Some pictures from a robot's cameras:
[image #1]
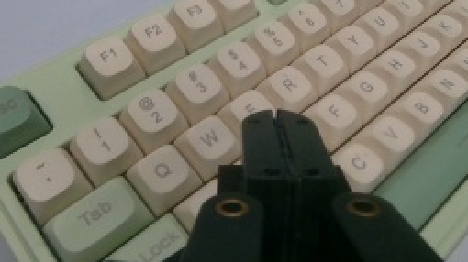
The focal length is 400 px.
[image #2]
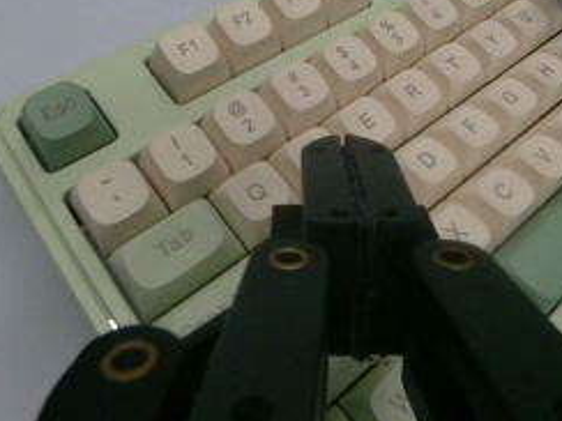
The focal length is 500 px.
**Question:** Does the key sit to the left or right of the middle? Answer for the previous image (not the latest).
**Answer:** left

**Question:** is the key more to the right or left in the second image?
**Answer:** left

